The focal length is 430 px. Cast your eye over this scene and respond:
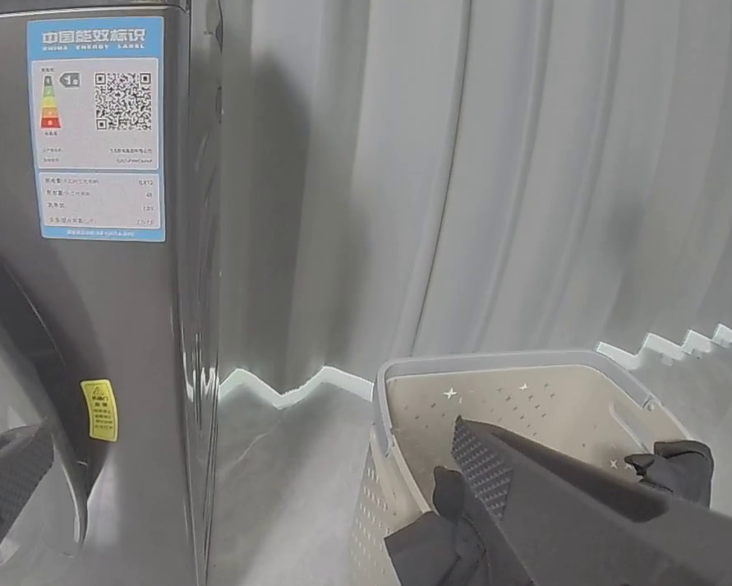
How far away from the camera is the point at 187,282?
227 millimetres

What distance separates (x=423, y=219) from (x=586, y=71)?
1.583ft

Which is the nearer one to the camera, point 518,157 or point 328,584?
point 328,584

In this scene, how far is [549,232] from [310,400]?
665 millimetres

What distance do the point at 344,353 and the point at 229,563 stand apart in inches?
20.84

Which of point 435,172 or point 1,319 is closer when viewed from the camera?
point 1,319

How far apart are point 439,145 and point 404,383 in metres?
0.43

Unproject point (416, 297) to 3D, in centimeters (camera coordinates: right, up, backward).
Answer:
(10.7, -1.1, -92.3)

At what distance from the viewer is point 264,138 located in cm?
72.3

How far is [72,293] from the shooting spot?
0.647ft

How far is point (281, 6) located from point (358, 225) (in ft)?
1.49

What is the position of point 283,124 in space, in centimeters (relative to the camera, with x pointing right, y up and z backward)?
(-13.6, 29.2, -69.9)

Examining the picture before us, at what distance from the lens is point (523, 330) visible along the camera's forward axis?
3.610ft

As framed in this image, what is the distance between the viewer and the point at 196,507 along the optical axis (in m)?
0.34

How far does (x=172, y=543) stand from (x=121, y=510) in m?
0.06

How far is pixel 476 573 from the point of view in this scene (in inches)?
14.12

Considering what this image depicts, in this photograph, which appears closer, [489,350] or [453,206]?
[453,206]

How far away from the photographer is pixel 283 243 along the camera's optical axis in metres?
0.79

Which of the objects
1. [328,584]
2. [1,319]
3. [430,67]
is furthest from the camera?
[430,67]

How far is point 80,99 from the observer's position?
0.15 meters

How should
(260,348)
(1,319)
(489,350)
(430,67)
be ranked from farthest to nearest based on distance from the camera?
(489,350), (260,348), (430,67), (1,319)

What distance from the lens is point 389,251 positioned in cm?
89.1

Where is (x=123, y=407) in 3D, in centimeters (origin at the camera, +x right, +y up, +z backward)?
(-14.8, -7.9, -24.3)
